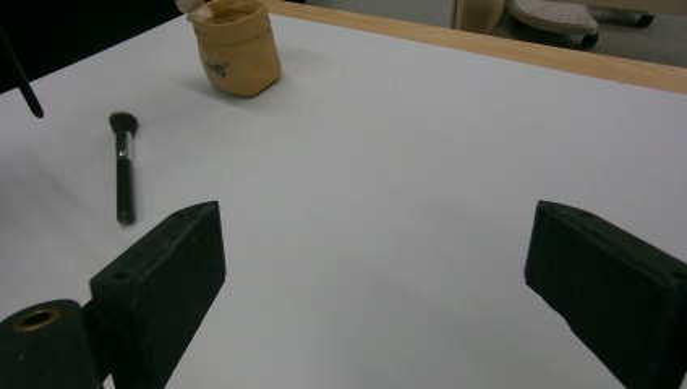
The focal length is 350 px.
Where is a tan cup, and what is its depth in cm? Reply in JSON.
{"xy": [232, 28], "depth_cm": 31.9}
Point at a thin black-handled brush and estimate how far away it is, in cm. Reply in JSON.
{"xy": [122, 120], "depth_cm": 34.1}
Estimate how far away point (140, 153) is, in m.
0.325
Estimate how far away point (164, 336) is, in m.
0.067
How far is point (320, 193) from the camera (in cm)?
26.6
